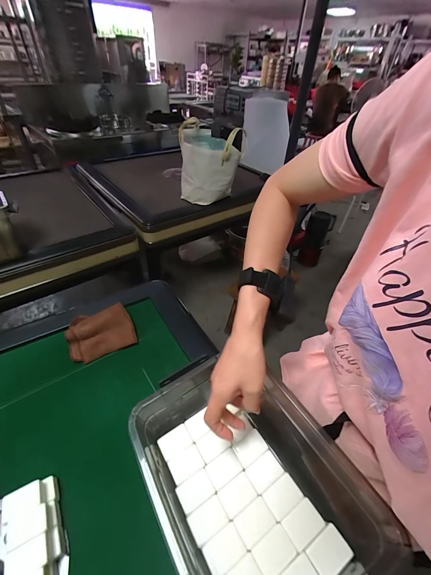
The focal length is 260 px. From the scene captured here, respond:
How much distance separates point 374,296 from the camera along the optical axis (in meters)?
0.22

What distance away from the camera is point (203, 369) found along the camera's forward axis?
0.42 metres

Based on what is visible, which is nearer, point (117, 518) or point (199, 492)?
point (199, 492)

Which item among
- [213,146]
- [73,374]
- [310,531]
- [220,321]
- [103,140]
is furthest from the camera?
[103,140]

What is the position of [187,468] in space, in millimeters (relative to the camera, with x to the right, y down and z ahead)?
(-42, 273, 387)

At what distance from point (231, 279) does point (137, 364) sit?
1547mm

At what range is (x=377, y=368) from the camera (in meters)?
0.23

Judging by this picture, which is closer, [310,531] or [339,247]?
[310,531]

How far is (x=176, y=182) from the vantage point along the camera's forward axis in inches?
58.96

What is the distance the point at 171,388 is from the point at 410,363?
31.3 centimetres

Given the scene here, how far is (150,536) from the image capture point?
17.16 inches

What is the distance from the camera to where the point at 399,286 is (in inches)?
7.79

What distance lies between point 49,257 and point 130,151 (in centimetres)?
177.7

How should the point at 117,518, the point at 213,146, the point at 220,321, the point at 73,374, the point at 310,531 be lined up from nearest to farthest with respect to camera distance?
1. the point at 310,531
2. the point at 117,518
3. the point at 73,374
4. the point at 213,146
5. the point at 220,321

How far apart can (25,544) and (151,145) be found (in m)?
2.53

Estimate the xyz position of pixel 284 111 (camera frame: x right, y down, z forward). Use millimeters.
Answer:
(574, -1470, 2144)

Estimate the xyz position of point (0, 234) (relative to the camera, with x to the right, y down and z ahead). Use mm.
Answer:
(-667, -163, 796)

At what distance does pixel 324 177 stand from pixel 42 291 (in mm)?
1038

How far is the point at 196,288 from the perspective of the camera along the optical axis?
2038 millimetres

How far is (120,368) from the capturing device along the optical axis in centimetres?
62.1

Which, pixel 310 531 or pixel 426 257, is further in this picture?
pixel 310 531

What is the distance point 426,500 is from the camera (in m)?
0.18

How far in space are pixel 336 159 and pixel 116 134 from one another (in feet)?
7.85
